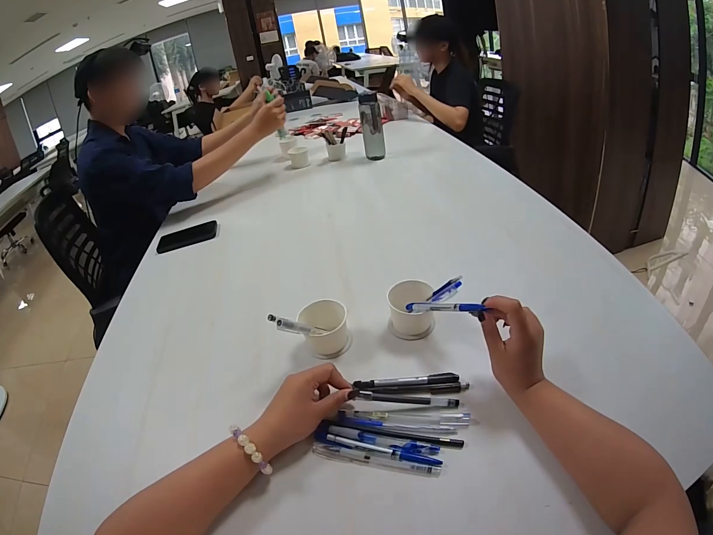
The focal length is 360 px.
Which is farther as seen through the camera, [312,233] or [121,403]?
[312,233]

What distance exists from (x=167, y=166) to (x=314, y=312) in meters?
0.639

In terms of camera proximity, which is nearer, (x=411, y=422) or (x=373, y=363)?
(x=411, y=422)

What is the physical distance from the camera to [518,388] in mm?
366

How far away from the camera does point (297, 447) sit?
1.228 ft

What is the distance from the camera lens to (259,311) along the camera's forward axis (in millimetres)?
571

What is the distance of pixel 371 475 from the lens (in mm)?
339

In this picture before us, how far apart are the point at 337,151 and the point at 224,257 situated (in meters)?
0.577

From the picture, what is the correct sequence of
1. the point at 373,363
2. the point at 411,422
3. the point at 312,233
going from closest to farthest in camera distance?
the point at 411,422, the point at 373,363, the point at 312,233

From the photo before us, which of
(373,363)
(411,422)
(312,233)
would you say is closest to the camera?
(411,422)

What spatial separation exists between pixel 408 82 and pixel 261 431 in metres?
1.424

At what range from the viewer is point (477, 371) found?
440mm

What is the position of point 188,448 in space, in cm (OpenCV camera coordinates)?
(-20.0, 22.4, 37.2)

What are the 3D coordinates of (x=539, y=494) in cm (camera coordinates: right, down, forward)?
(19.6, 23.1, 28.6)

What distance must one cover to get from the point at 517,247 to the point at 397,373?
1.060ft

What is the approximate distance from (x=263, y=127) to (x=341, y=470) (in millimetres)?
889

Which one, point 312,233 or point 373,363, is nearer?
point 373,363

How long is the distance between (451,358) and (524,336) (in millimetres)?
134

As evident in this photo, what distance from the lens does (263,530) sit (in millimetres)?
290

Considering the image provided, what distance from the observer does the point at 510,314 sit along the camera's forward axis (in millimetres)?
353

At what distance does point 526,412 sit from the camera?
354mm

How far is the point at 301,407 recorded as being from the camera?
36.4 cm

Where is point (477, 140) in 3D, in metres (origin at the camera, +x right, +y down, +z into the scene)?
(0.604, -0.613, 1.636)
